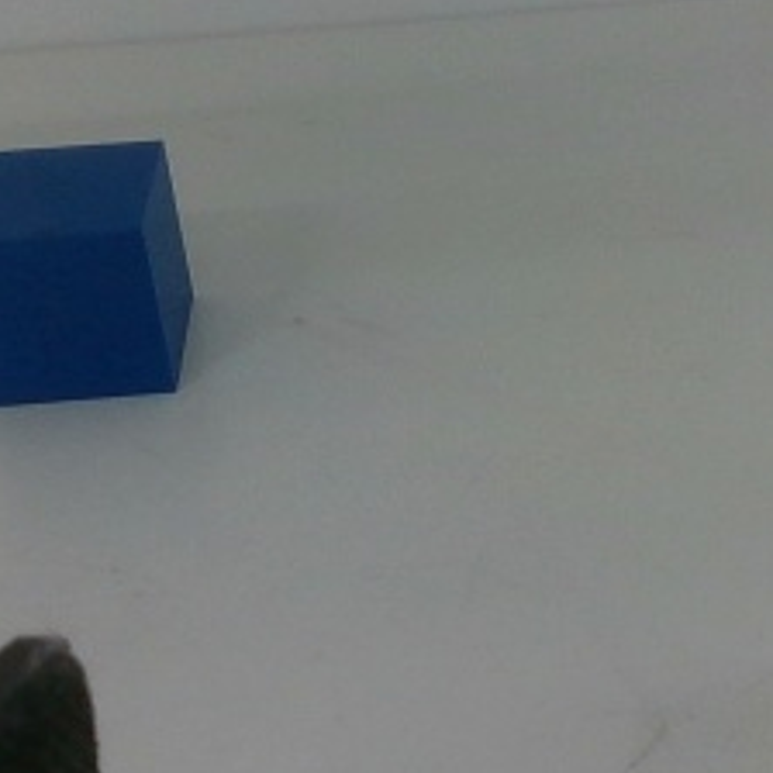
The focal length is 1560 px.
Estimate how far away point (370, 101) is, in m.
0.57
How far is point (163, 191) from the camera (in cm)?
42.2
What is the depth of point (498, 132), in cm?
54.0
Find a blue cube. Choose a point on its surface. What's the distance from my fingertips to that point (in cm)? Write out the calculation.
Where the fingertips would meet: pixel (560, 756), depth: about 11.9 cm
Blue cube: pixel (67, 277), depth: about 39.3 cm
Ahead = object depth - fingertip depth = 39.3 - 11.9 = 27.4 cm
Right of the fingertips: about -10.7 cm
Down from the fingertips: about -4.7 cm
Straight-line distance = sqrt(ahead^2 + right^2 + down^2) = sqrt(27.4^2 + (-10.7)^2 + (-4.7)^2) = 29.8 cm
